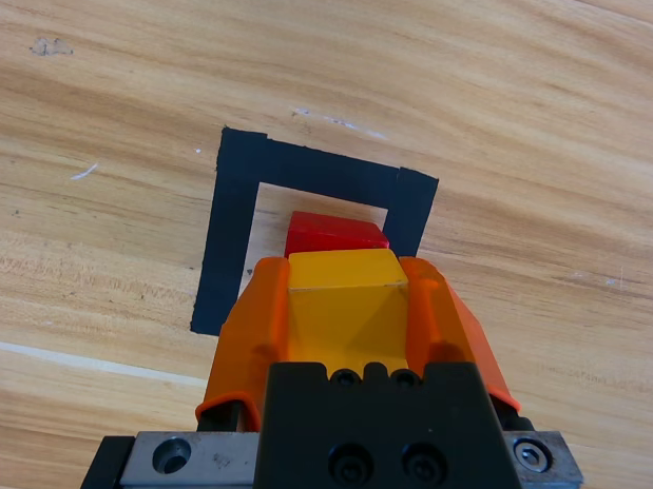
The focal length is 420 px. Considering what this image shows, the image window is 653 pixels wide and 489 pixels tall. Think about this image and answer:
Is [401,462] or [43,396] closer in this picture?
[401,462]

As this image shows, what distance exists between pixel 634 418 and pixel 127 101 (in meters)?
0.319

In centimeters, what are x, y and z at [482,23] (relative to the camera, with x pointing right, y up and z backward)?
(6.8, 9.6, -18.0)

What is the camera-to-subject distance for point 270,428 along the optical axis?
2.73 inches

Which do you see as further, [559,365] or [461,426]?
[559,365]

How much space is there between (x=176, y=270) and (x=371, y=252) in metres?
0.105

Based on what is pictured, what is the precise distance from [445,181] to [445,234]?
0.085ft

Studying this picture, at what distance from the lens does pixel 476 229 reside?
20.3 cm

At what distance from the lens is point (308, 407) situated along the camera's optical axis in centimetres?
7.3

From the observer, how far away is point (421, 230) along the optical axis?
20.2 cm

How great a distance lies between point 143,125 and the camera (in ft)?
0.607

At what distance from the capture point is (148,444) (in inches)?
3.08

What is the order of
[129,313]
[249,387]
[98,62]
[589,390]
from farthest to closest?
[589,390] → [129,313] → [98,62] → [249,387]

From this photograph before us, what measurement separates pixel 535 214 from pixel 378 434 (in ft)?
0.561

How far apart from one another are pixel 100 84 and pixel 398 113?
13.2cm

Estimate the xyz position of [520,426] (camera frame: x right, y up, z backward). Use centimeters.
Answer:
(4.2, -3.9, -8.8)

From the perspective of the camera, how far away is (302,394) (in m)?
0.076

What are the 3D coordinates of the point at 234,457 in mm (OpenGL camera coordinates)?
(-17, -40, -75)

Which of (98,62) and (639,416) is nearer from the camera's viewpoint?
(98,62)

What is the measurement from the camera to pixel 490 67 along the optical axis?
0.605 feet

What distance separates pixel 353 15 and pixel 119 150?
120mm

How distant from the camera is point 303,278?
0.442ft

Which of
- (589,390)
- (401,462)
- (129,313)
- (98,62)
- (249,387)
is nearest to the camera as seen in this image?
(401,462)
